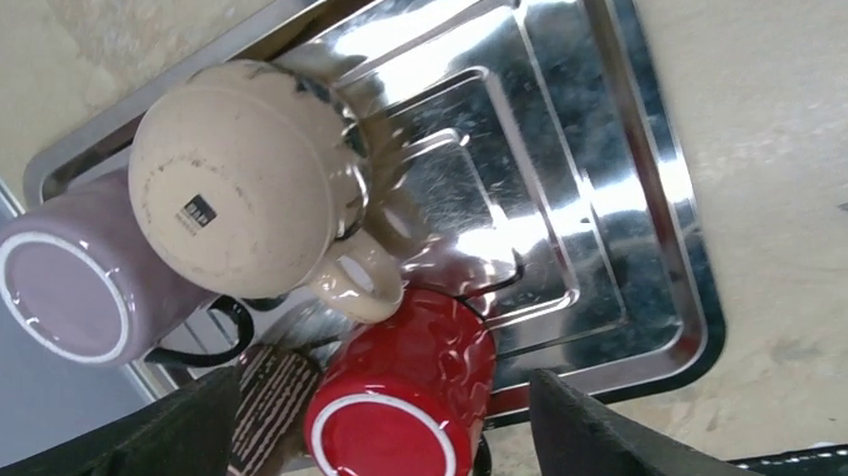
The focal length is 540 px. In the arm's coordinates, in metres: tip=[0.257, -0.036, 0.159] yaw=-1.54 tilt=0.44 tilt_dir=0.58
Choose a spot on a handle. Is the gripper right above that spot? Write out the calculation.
Handle: pixel (369, 305)
Spot straight below the gripper: (463, 213)
Error right in the image: about -0.034 m
Error up in the image: about -0.028 m
Image right, in the arm's axes = (cos(yaw), sin(yaw)) = (cos(-1.54), sin(-1.54)) = (0.031, -1.000)
Image up, in the arm's axes = (-sin(yaw), cos(yaw)) = (1.000, 0.031)
Move = error right * image right + error up * image up = -0.034 * (0.031, -1.000) + (-0.028) * (1.000, 0.031) = (-0.029, 0.033) m
Target = tip + move = (0.257, -0.036) + (-0.029, 0.033) = (0.228, -0.003) m
Length of the move = sqrt((-0.029)^2 + 0.033^2) = 0.044 m
Lined up (within 0.02 m)? 0.044 >= 0.02, so no
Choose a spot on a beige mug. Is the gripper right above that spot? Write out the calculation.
Beige mug: pixel (247, 191)
Spot straight below the gripper: (463, 213)
Error right in the image: about -0.068 m
Error up in the image: about 0.033 m
Image right, in the arm's axes = (cos(yaw), sin(yaw)) = (cos(-1.54), sin(-1.54)) = (0.031, -1.000)
Image up, in the arm's axes = (-sin(yaw), cos(yaw)) = (1.000, 0.031)
Move = error right * image right + error up * image up = -0.068 * (0.031, -1.000) + 0.033 * (1.000, 0.031) = (0.031, 0.069) m
Target = tip + move = (0.257, -0.036) + (0.031, 0.069) = (0.288, 0.033) m
Length of the move = sqrt(0.031^2 + 0.069^2) = 0.076 m
Lined up (within 0.02 m)? 0.076 >= 0.02, so no
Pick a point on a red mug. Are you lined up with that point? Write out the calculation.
Red mug: pixel (394, 418)
Spot straight below the gripper: (463, 213)
Error right in the image: about -0.015 m
Error up in the image: about -0.069 m
Image right, in the arm's axes = (cos(yaw), sin(yaw)) = (cos(-1.54), sin(-1.54)) = (0.031, -1.000)
Image up, in the arm's axes = (-sin(yaw), cos(yaw)) = (1.000, 0.031)
Move = error right * image right + error up * image up = -0.015 * (0.031, -1.000) + (-0.069) * (1.000, 0.031) = (-0.069, 0.013) m
Target = tip + move = (0.257, -0.036) + (-0.069, 0.013) = (0.188, -0.023) m
Length of the move = sqrt((-0.069)^2 + 0.013^2) = 0.070 m
Lined up (within 0.02 m)? 0.070 >= 0.02, so no
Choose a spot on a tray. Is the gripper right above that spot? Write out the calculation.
Tray: pixel (494, 81)
Spot straight below the gripper: (463, 213)
Error right in the image: about 0.011 m
Error up in the image: about 0.065 m
Image right, in the arm's axes = (cos(yaw), sin(yaw)) = (cos(-1.54), sin(-1.54)) = (0.031, -1.000)
Image up, in the arm's axes = (-sin(yaw), cos(yaw)) = (1.000, 0.031)
Move = error right * image right + error up * image up = 0.011 * (0.031, -1.000) + 0.065 * (1.000, 0.031) = (0.065, -0.009) m
Target = tip + move = (0.257, -0.036) + (0.065, -0.009) = (0.322, -0.045) m
Length of the move = sqrt(0.065^2 + (-0.009)^2) = 0.066 m
Lined up (within 0.02 m)? 0.066 >= 0.02, so no
